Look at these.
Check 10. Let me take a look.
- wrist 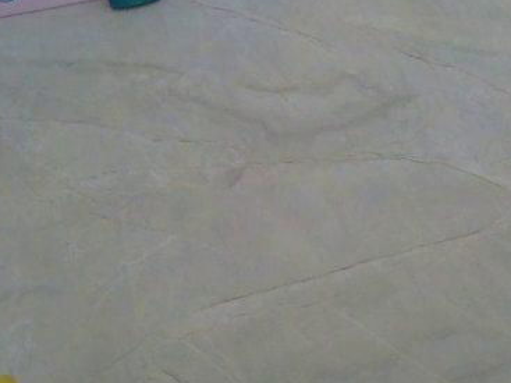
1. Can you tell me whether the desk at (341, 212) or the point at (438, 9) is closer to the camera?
the desk at (341, 212)
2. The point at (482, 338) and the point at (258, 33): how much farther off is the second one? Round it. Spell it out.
nine centimetres
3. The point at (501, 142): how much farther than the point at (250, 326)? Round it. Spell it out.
five centimetres
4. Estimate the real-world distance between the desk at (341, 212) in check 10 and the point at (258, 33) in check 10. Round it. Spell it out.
eleven centimetres
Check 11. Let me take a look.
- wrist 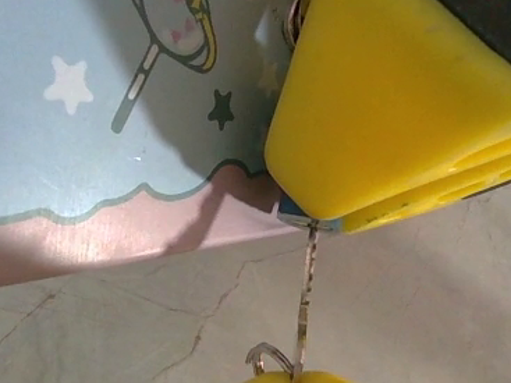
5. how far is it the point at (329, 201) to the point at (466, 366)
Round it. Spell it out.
twenty-three centimetres
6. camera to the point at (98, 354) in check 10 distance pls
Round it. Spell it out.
sixteen centimetres
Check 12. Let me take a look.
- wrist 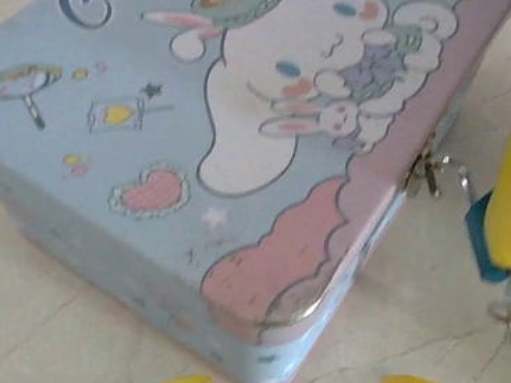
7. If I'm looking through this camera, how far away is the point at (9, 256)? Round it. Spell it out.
twenty-one centimetres
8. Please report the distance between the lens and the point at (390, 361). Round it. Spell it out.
nineteen centimetres
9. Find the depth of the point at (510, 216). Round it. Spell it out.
fourteen centimetres
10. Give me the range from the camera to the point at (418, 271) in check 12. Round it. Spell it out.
twenty-one centimetres
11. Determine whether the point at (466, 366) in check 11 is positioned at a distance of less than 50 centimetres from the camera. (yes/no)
yes
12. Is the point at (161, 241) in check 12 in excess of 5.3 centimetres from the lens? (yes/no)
yes
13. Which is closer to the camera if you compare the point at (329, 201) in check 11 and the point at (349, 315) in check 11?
the point at (329, 201) in check 11
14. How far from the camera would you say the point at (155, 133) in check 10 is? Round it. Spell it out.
twenty-one centimetres
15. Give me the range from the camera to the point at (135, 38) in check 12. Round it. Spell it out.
seventeen centimetres
